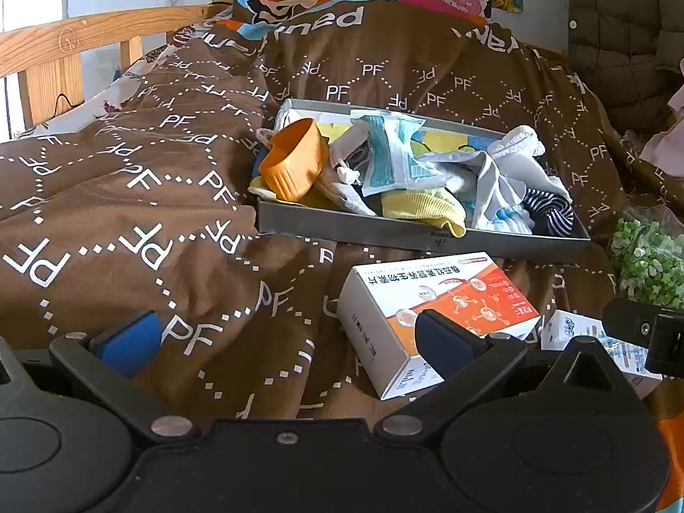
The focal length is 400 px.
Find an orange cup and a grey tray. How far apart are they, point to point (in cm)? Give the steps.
Orange cup: pixel (294, 159), depth ≈ 33.2 cm
Grey tray: pixel (389, 230), depth ≈ 33.4 cm
Gap in the image plane ≈ 10.2 cm
Depth gap = 33.4 - 33.2 = 0.2 cm
Distance = √(gap in the image plane² + depth gap²) = √(10.2² + 0.2²) = 10.2 cm
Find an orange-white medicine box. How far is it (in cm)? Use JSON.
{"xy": [461, 295], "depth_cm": 23.8}
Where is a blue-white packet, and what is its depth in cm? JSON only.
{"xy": [389, 156], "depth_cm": 33.4}
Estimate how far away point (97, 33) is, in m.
0.508
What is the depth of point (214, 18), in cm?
86.7
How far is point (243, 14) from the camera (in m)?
0.870
